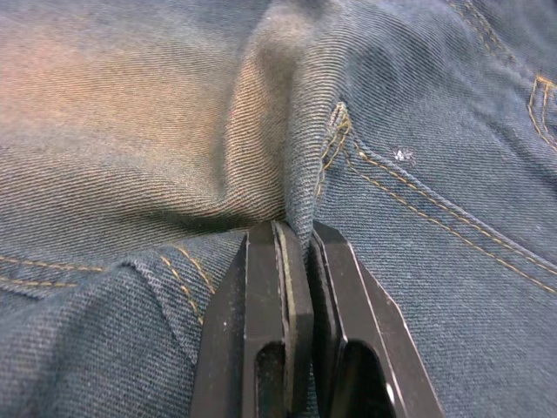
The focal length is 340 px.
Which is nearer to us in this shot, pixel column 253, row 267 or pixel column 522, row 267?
pixel column 253, row 267
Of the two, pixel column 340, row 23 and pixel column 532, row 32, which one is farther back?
pixel column 532, row 32
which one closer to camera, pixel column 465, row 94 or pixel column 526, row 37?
pixel column 465, row 94
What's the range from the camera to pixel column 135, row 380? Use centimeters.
7.1
